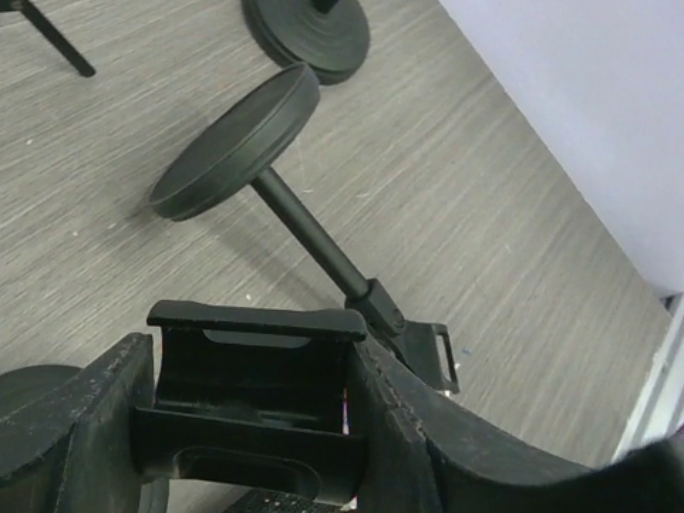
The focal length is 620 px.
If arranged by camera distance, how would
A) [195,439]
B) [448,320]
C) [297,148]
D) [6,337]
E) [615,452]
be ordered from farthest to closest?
[615,452]
[448,320]
[297,148]
[6,337]
[195,439]

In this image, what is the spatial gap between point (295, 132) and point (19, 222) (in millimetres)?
151

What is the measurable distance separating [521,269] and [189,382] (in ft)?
1.448

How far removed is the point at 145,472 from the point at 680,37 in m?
0.573

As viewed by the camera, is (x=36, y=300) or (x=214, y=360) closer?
(x=214, y=360)

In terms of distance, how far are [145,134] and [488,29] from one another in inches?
15.05

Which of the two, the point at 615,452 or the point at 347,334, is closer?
the point at 347,334

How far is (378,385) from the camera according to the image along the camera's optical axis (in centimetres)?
10.8

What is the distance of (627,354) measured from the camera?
582 mm

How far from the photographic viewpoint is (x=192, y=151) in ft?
1.135

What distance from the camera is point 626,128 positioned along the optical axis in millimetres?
602

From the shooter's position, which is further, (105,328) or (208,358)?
(105,328)

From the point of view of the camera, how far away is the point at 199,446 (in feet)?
0.374

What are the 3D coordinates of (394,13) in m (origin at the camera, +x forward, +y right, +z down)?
(0.556, 0.044, -0.213)

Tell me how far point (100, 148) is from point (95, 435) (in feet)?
0.961

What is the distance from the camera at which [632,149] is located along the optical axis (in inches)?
24.00

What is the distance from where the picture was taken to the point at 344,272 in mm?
367

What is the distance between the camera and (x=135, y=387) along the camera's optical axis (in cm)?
11.6

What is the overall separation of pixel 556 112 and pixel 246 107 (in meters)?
0.384

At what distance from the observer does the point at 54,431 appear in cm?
8.1

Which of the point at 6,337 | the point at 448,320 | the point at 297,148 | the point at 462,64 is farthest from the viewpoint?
the point at 462,64

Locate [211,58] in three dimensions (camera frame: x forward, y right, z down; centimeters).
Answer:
(41.6, -9.0, -13.5)

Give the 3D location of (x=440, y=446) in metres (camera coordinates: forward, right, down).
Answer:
(0.082, 0.013, 0.025)
